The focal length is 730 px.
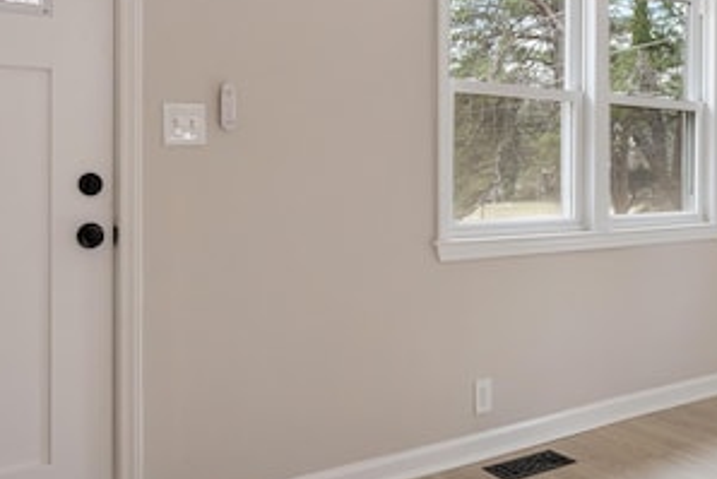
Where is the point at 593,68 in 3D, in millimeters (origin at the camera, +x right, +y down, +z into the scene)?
(1087, -798, 3316)

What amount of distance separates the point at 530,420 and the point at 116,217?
1.94 metres

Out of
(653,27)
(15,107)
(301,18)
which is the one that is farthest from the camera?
(653,27)

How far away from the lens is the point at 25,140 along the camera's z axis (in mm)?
2086

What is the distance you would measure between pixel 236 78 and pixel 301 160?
360 millimetres

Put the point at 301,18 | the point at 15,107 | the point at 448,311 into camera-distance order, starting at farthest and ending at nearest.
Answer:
the point at 448,311
the point at 301,18
the point at 15,107

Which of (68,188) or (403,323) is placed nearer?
(68,188)

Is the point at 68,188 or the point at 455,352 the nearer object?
the point at 68,188

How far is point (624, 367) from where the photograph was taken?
3.51 m

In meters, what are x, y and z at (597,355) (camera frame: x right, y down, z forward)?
(1.10, 0.52, 3.41)

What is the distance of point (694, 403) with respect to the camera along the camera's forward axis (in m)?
3.74

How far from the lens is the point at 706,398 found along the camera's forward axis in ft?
12.5

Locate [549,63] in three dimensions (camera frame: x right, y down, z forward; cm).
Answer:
(88, -81, 328)

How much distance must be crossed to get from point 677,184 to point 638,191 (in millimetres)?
336

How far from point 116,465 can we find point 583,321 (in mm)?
2062

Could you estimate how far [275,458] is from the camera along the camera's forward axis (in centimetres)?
256

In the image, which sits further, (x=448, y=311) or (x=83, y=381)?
(x=448, y=311)

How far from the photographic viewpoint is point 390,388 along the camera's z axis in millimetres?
2796

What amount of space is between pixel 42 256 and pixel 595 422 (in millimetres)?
2479

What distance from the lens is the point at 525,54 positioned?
3186 mm

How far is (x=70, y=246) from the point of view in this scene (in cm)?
218

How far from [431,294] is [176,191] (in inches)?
43.3

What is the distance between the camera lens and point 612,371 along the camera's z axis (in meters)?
3.47
